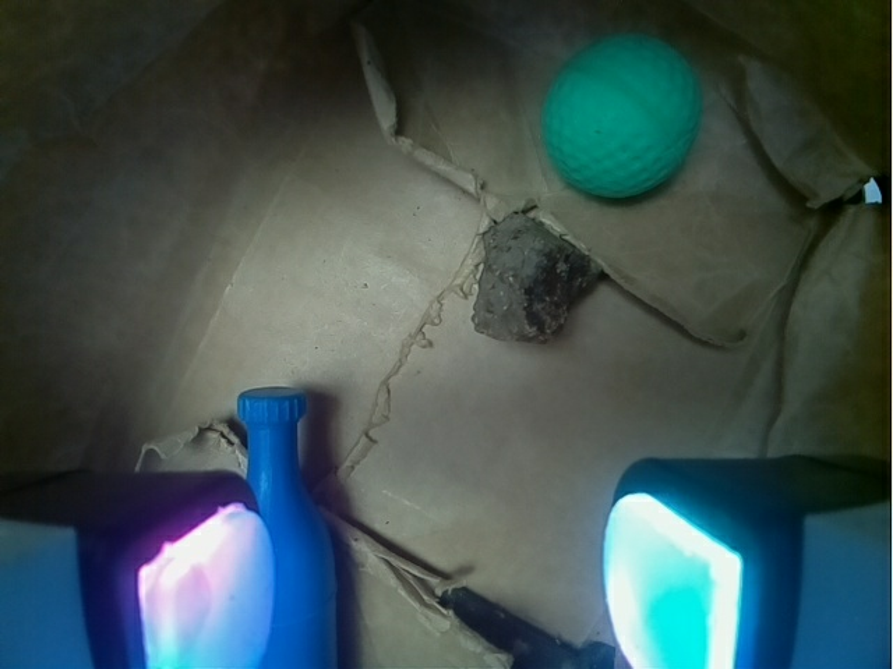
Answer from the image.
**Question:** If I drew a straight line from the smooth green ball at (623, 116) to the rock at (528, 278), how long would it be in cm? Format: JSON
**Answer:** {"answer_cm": 4.5}

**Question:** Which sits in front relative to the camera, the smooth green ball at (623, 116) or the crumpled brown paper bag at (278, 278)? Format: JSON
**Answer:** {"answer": "smooth green ball"}

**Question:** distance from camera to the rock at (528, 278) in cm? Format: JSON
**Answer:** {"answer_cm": 10.7}

